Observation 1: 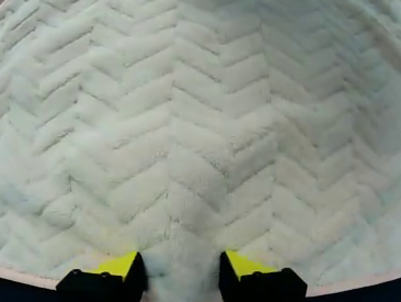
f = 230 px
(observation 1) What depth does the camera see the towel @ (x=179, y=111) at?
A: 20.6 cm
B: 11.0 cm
B
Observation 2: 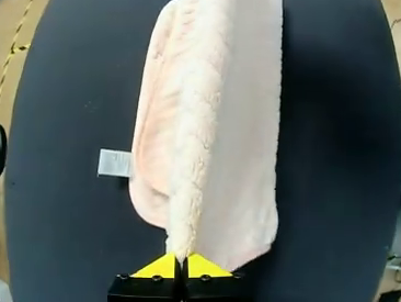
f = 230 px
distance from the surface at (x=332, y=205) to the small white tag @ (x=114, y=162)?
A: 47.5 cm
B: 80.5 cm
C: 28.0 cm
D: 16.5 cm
C
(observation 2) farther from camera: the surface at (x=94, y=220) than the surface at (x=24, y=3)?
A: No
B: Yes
A
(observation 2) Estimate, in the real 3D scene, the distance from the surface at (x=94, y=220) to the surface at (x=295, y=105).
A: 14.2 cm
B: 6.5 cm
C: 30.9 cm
C
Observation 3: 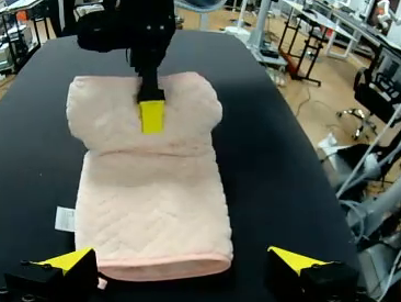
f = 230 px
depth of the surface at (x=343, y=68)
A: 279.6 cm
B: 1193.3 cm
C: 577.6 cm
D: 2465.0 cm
A
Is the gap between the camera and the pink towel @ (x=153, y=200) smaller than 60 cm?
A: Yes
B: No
A
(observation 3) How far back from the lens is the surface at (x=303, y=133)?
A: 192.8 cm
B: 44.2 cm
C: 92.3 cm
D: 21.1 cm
B
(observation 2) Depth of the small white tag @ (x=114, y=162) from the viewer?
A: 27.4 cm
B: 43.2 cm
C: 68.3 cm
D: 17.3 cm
A
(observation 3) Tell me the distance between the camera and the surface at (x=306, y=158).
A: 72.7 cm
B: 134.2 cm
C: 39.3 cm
C
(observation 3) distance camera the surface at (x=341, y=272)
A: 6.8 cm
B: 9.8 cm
A
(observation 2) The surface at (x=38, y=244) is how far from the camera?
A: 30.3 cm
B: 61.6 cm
A
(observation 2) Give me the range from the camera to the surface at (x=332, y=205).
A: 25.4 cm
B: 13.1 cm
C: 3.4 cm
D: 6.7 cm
A
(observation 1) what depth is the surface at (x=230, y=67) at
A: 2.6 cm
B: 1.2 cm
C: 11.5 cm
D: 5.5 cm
C
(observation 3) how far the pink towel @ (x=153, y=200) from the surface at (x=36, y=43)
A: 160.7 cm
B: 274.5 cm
B
